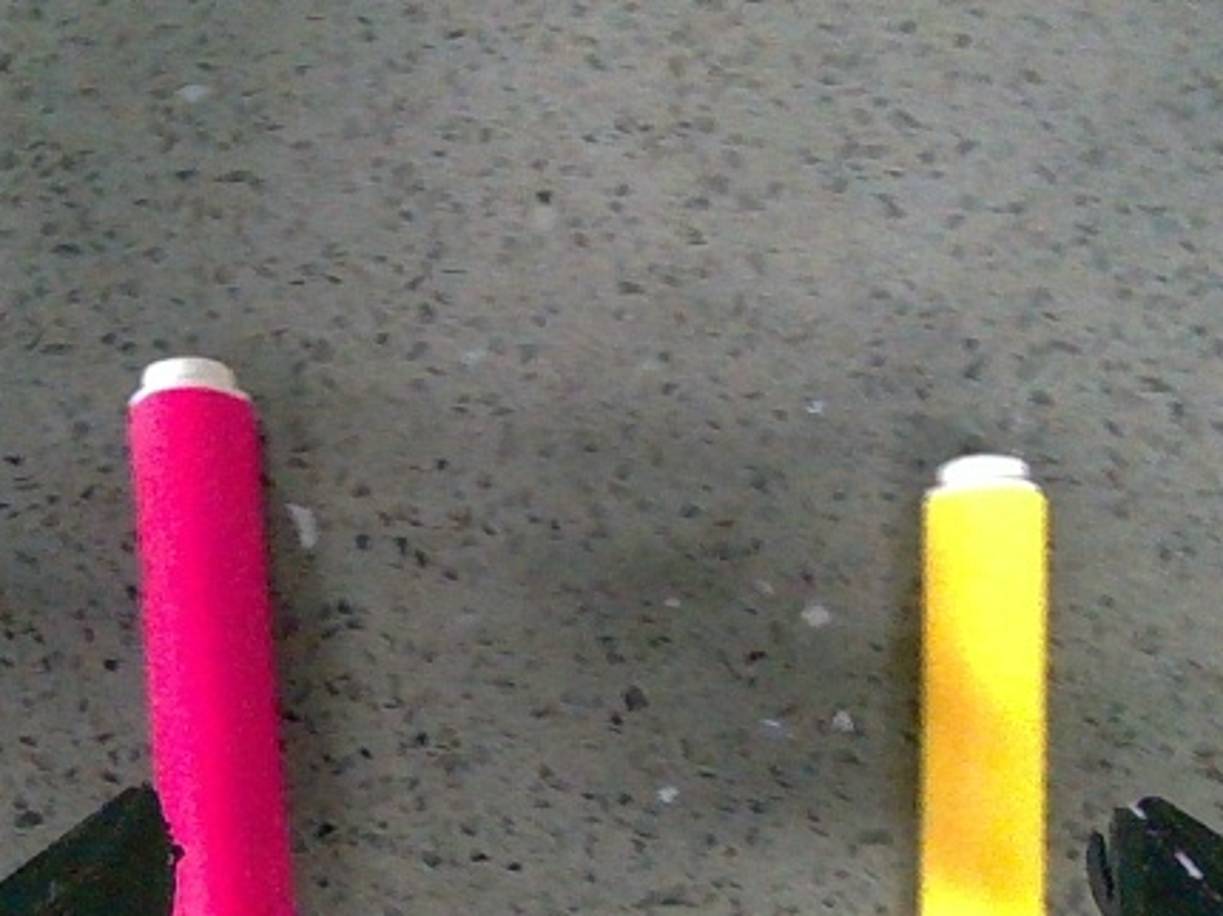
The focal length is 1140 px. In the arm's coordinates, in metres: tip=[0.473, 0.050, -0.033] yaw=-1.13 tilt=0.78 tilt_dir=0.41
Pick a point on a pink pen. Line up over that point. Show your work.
Pink pen: at (220, 763)
Going straight down, the gripper lands at: (567, 840)
Offset right in the image: about -0.044 m
Offset up in the image: about 0.007 m
Image right, in the arm's axes = (cos(yaw), sin(yaw)) = (cos(-1.13), sin(-1.13)) = (0.427, -0.904)
Image up, in the arm's axes = (-sin(yaw), cos(yaw)) = (0.904, 0.427)
Move = offset right * image right + offset up * image up = -0.044 * (0.427, -0.904) + 0.007 * (0.904, 0.427) = (-0.012, 0.043) m
Target = tip + move = (0.473, 0.050) + (-0.012, 0.043) = (0.461, 0.093) m
Length of the move = sqrt((-0.012)^2 + 0.043^2) = 0.045 m
Lined up already (within 0.02 m)? 0.045 >= 0.02, so no
